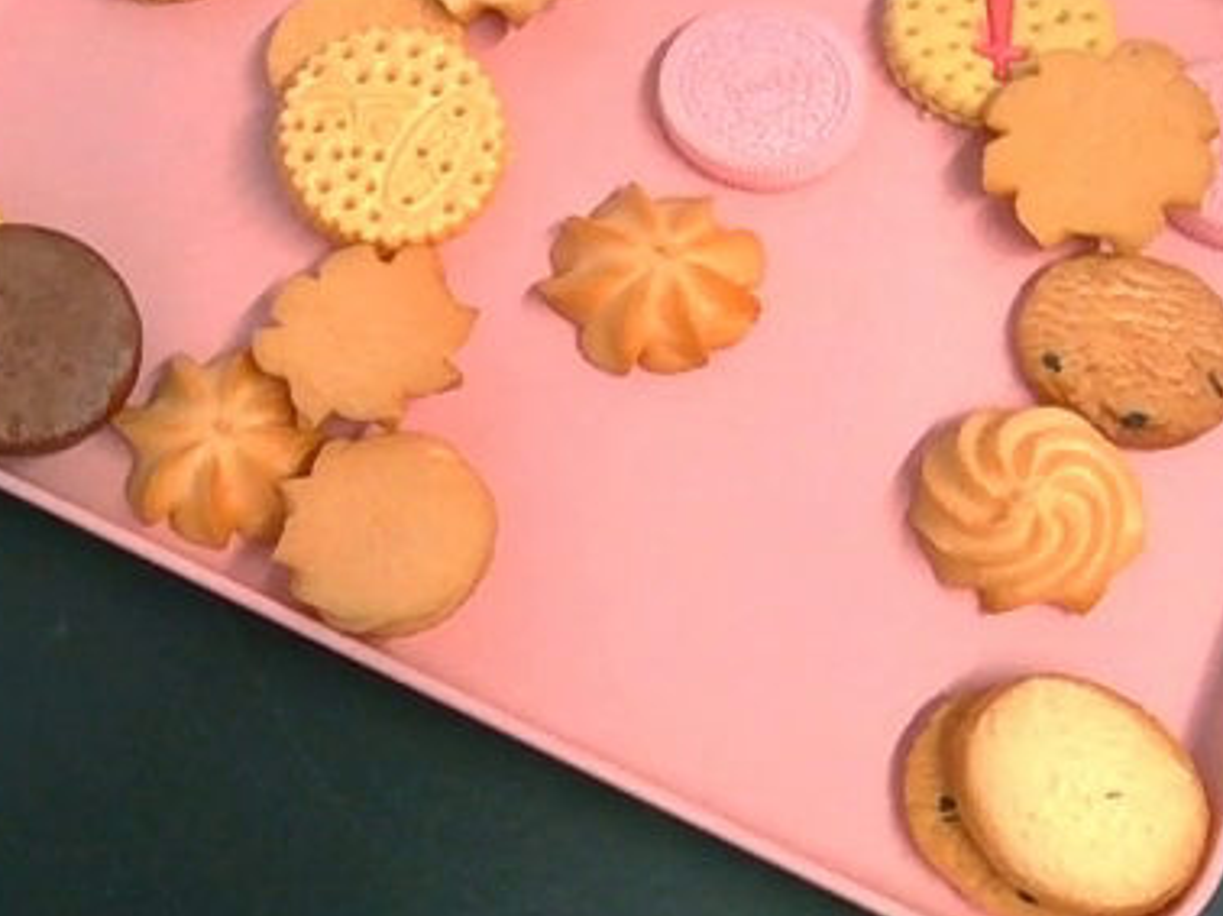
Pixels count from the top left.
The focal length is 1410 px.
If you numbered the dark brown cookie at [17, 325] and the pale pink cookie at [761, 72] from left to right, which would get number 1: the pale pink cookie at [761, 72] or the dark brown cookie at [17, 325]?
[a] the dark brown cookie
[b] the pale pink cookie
a

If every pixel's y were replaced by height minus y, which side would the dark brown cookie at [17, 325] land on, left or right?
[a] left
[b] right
a

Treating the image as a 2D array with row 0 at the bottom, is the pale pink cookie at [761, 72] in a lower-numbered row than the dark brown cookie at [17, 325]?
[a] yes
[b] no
b

